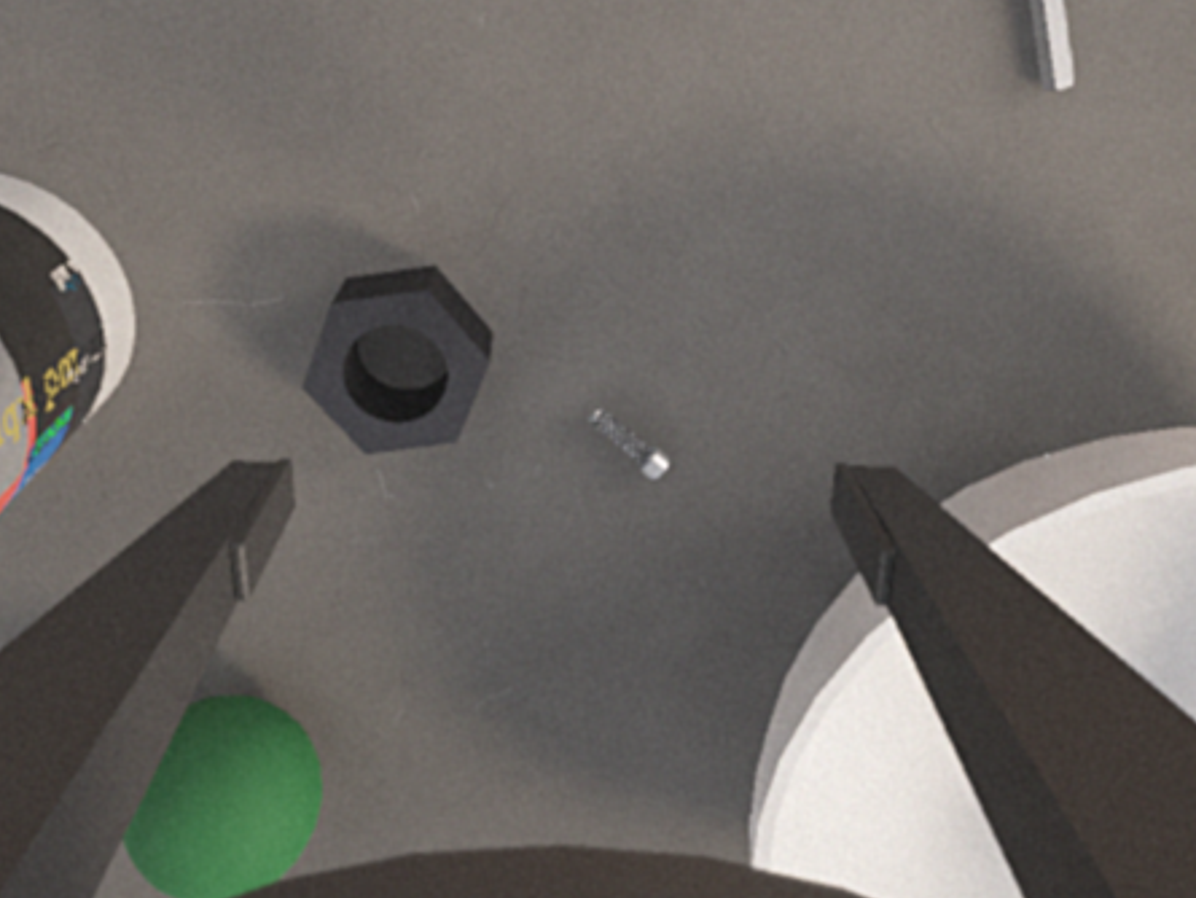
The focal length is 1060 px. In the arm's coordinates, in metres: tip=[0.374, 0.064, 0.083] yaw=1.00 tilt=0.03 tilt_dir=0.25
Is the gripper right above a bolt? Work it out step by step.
Bolt: at (632, 444)
Going straight down, the gripper lands at: (556, 335)
Gap right in the picture ~ 0.016 m
Gap up in the picture ~ -0.023 m
Picture right, in the arm's axes = (cos(yaw), sin(yaw)) = (cos(1.00), sin(1.00)) = (0.540, 0.841)
Picture up, in the arm's axes = (-sin(yaw), cos(yaw)) = (-0.841, 0.540)
Move = gap right * picture right + gap up * picture up = 0.016 * (0.540, 0.841) + (-0.023) * (-0.841, 0.540) = (0.028, 0.001) m
Goal = tip + move = (0.374, 0.064) + (0.028, 0.001) = (0.402, 0.065) m
Distance to move = sqrt(0.028**2 + 0.001**2) = 0.028 m
Lined up (within 0.02 m)? 0.028 >= 0.02, so no
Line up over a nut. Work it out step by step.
Nut: at (385, 404)
Going straight down, the gripper lands at: (556, 335)
Gap right in the picture ~ -0.034 m
Gap up in the picture ~ -0.011 m
Picture right, in the arm's axes = (cos(yaw), sin(yaw)) = (cos(1.00), sin(1.00)) = (0.540, 0.841)
Picture up, in the arm's axes = (-sin(yaw), cos(yaw)) = (-0.841, 0.540)
Move = gap right * picture right + gap up * picture up = -0.034 * (0.540, 0.841) + (-0.011) * (-0.841, 0.540) = (-0.009, -0.035) m
Goal = tip + move = (0.374, 0.064) + (-0.009, -0.035) = (0.365, 0.029) m
Distance to move = sqrt((-0.009)**2 + (-0.035)**2) = 0.036 m
Lined up to begin with (within 0.02 m)? 0.036 >= 0.02, so no
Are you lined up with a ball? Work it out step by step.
Ball: at (227, 802)
Going straight down, the gripper lands at: (556, 335)
Gap right in the picture ~ -0.067 m
Gap up in the picture ~ -0.088 m
Picture right, in the arm's axes = (cos(yaw), sin(yaw)) = (cos(1.00), sin(1.00)) = (0.540, 0.841)
Picture up, in the arm's axes = (-sin(yaw), cos(yaw)) = (-0.841, 0.540)
Move = gap right * picture right + gap up * picture up = -0.067 * (0.540, 0.841) + (-0.088) * (-0.841, 0.540) = (0.038, -0.104) m
Goal = tip + move = (0.374, 0.064) + (0.038, -0.104) = (0.412, -0.040) m
Distance to move = sqrt(0.038**2 + (-0.104)**2) = 0.111 m
Lined up (within 0.02 m)? 0.111 >= 0.02, so no
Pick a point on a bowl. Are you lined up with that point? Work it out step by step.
Bowl: at (1181, 598)
Going straight down, the gripper lands at: (556, 335)
Gap right in the picture ~ 0.143 m
Gap up in the picture ~ -0.062 m
Picture right, in the arm's axes = (cos(yaw), sin(yaw)) = (cos(1.00), sin(1.00)) = (0.540, 0.841)
Picture up, in the arm's axes = (-sin(yaw), cos(yaw)) = (-0.841, 0.540)
Move = gap right * picture right + gap up * picture up = 0.143 * (0.540, 0.841) + (-0.062) * (-0.841, 0.540) = (0.129, 0.087) m
Goal = tip + move = (0.374, 0.064) + (0.129, 0.087) = (0.503, 0.151) m
Distance to move = sqrt(0.129**2 + 0.087**2) = 0.156 m
Lined up (within 0.02 m)? 0.156 >= 0.02, so no
